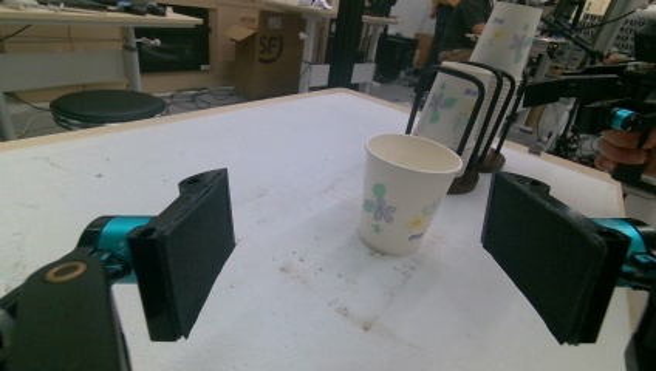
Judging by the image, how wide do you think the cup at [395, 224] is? 5.7 cm
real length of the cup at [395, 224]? 9.8 cm
